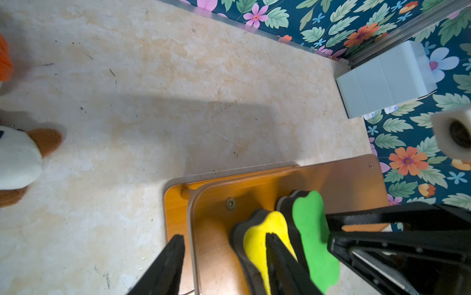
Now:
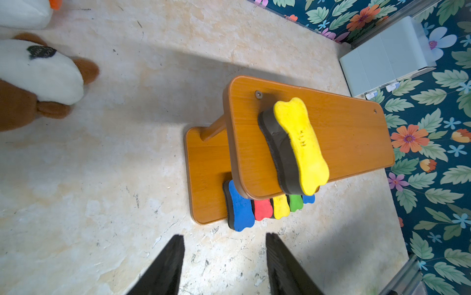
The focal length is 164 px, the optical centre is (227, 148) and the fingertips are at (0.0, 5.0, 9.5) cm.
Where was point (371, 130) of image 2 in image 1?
[365, 192]
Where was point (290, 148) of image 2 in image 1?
[264, 288]
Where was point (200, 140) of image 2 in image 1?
[181, 198]
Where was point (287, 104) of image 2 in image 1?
[261, 227]
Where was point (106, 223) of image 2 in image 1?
out of view
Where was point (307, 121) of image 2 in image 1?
[286, 242]
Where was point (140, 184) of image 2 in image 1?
[111, 260]
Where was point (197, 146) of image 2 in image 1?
[177, 206]
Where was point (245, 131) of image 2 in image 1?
[211, 259]
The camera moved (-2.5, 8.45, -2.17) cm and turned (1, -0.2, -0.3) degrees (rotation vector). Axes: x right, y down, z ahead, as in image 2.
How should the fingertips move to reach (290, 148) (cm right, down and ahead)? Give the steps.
Same point in image 1: (264, 288)
Lens distortion: small
Without the rotation = (264, 288) rotated by (-1, 0.2, 0.3) degrees = (264, 293)
Shift in y = 293 - 148 = 145 px
Pixels from centre = 293 - 148 = 145 px
Depth = (focal length × move down - pixels from centre × move ahead) / shift = (164 × 8.45 - 145 × (-2.17)) / 145 = (1385.8 - (-314.65)) / 145 = 1700.45 / 145 = 11.7 cm
Right of the camera = (x - centre x) × depth / focal length = (290 - 227) × 11.7 / 164 = 4.5 cm
Down from the camera = (y - centre y) × depth / focal length = (148 - 148) × 11.7 / 164 = 0.0 cm
From the fingertips = (right, down, depth) - fingertips = (4.5, 0.0, 11.7) - (0.0, 5.0, 9.5) = (4.5, -5.0, 2.2) cm
Between the fingers? no
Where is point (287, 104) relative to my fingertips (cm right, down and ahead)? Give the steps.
Same point in image 1: (261, 227)
Lens distortion: small
Without the rotation = (261, 227) rotated by (-1, 0.2, 0.3) degrees = (261, 231)
Shift in y = 231 - 104 = 127 px
Pixels from centre = 231 - 148 = 83 px
Depth = (focal length × move down - pixels from centre × move ahead) / shift = (164 × 8.45 - 83 × (-2.17)) / 127 = (1385.8 - (-180.11)) / 127 = 1565.91 / 127 = 12.3 cm
Right of the camera ≈ 4.5 cm
Down from the camera ≈ -3.1 cm
From the fingertips = (right, down, depth) - fingertips = (4.5, -3.1, 12.3) - (0.0, 5.0, 9.5) = (4.5, -8.1, 2.8) cm
Between the fingers? no
